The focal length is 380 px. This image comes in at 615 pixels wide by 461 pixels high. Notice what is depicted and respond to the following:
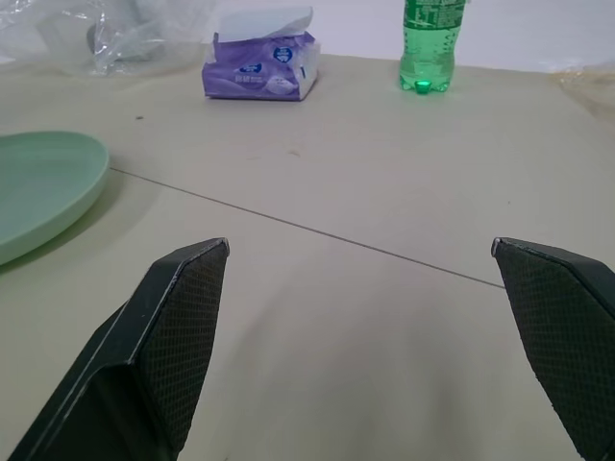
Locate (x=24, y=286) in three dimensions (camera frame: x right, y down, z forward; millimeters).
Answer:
(-164, 33, 220)

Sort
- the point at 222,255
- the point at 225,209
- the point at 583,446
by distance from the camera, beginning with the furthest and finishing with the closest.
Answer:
the point at 225,209 → the point at 222,255 → the point at 583,446

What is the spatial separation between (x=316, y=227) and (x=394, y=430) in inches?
5.53

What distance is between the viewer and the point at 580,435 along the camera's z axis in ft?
0.226

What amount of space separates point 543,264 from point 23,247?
0.883ft

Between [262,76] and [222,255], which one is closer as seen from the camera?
[222,255]

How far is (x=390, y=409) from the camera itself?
5.66 inches

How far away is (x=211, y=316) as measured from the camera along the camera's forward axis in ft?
0.289

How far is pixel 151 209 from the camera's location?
11.02 inches

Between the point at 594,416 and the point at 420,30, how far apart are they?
425 mm

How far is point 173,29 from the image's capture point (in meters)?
0.543

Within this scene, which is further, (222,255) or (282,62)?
(282,62)

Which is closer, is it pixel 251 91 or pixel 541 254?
pixel 541 254

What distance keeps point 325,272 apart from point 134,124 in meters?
0.318

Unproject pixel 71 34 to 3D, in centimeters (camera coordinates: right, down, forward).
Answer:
(-36.7, -31.1, 59.4)

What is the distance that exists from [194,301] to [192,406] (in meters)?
0.020

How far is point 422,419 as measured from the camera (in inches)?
5.46

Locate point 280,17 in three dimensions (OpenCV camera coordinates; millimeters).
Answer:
(-27, -246, 437)

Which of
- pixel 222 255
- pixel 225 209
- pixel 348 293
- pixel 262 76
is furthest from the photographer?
pixel 262 76

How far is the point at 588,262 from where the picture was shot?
0.241ft

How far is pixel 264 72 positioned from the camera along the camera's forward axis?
435 millimetres

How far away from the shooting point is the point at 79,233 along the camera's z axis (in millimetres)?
259
